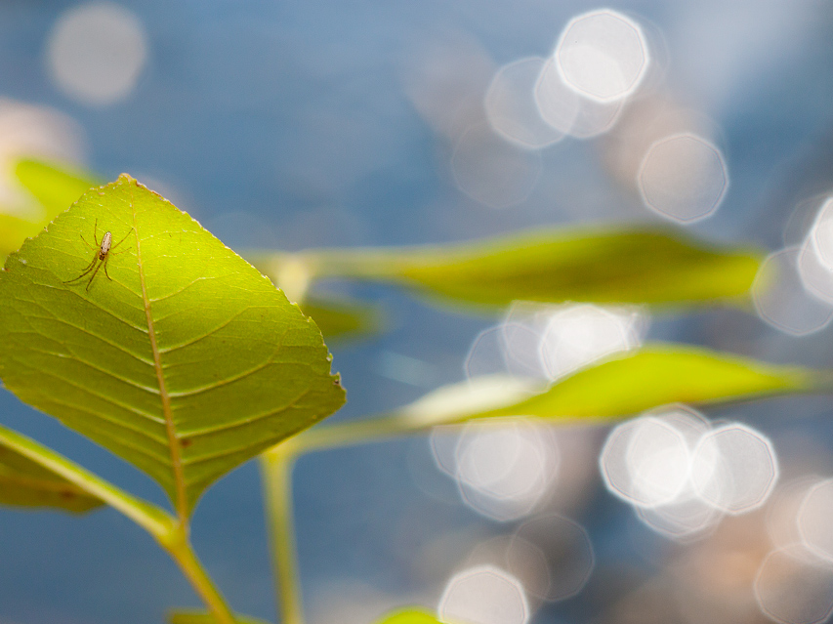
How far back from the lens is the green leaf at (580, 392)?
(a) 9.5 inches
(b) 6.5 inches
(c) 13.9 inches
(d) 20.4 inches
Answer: (b)
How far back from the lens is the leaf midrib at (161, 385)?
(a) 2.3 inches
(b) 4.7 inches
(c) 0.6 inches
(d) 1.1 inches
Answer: (b)
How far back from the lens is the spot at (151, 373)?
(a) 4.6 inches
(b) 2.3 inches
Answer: (a)
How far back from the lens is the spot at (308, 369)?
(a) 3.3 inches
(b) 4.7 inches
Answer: (b)
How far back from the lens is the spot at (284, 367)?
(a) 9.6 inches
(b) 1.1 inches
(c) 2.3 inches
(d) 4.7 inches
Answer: (d)
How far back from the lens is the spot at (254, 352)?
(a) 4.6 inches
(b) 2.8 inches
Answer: (a)
